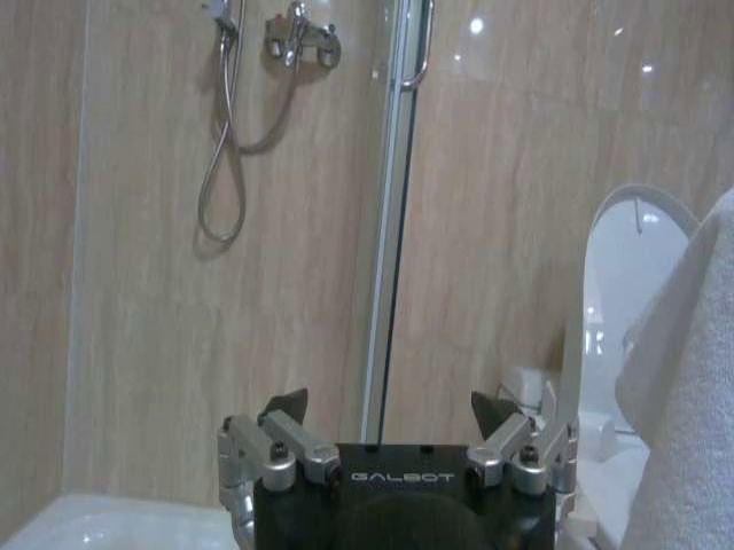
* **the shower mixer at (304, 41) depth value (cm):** 100.6
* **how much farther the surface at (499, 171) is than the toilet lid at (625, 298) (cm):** 23.0
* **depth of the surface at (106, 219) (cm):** 101.4
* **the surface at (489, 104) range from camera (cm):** 111.5
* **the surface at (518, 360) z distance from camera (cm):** 115.2
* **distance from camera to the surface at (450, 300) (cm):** 112.5
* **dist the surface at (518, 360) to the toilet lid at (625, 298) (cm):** 33.7
